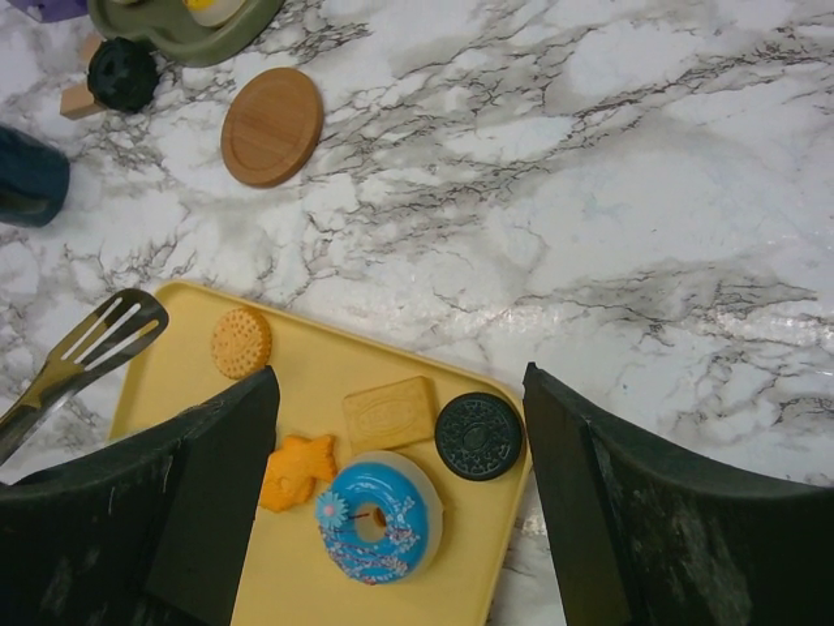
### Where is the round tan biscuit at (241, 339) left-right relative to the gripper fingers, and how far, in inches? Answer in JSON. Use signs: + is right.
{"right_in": -4.4}

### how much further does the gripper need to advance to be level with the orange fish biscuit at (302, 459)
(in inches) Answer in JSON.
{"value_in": 2.0}

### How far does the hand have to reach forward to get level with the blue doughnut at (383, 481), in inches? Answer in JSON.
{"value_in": 1.0}

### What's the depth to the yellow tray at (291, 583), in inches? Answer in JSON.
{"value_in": 12.4}

